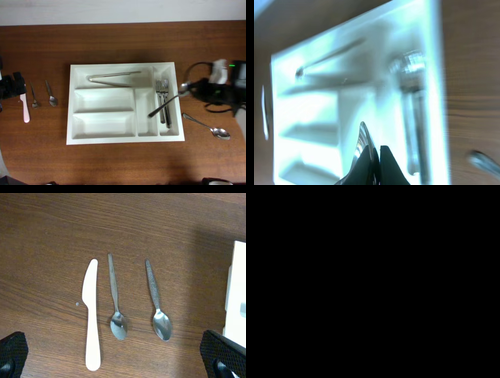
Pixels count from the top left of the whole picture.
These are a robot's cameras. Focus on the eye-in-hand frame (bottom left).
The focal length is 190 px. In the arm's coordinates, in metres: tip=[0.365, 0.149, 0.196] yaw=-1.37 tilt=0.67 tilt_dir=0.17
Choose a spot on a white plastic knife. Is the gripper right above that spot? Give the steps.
White plastic knife: pixel (92, 315)
Where the gripper would land: (111, 324)
Gap right in the picture ≈ -0.031 m
Gap up in the picture ≈ 0.013 m
Picture right, in the arm's axes = (cos(yaw), sin(yaw)) = (cos(-1.37), sin(-1.37)) = (0.199, -0.980)
Picture up, in the arm's axes = (-sin(yaw), cos(yaw)) = (0.980, 0.199)
Move = gap right × picture right + gap up × picture up = -0.031 × (0.199, -0.980) + 0.013 × (0.980, 0.199) = (0.007, 0.033) m
New position = tip + move = (0.365, 0.149) + (0.007, 0.033) = (0.372, 0.182) m
Length of the move = √(0.007² + 0.033²) = 0.034 m
Lined up (within 0.02 m)? 0.034 ≥ 0.02, so no
